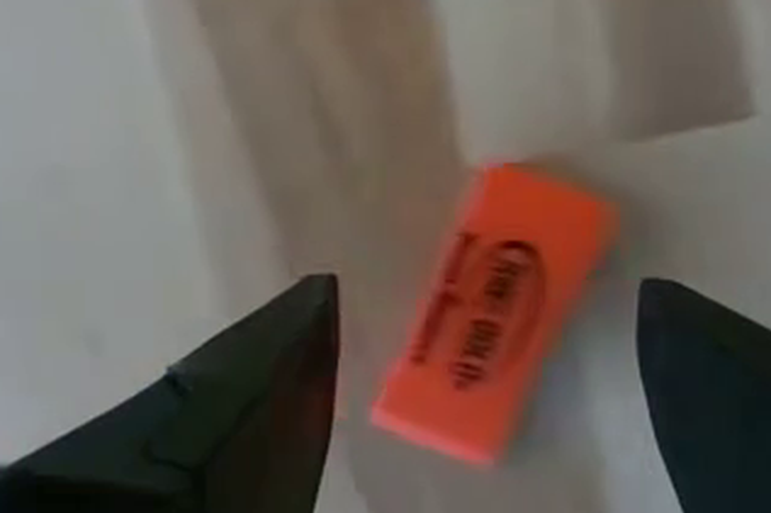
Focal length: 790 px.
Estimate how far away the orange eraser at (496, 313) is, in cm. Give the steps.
Actual size ~ 4.7 cm
Opposite edges: (438, 451), (555, 176)
Size in pixels = sqrt((555 - 438)**2 + (451 - 176)**2) = 299 px
Depth = focal length * actual size / size in pixels = 790 * 4.7 / 299 = 12.4 cm
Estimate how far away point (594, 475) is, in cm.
12.9
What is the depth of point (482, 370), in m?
0.121
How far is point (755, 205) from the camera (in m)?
0.120
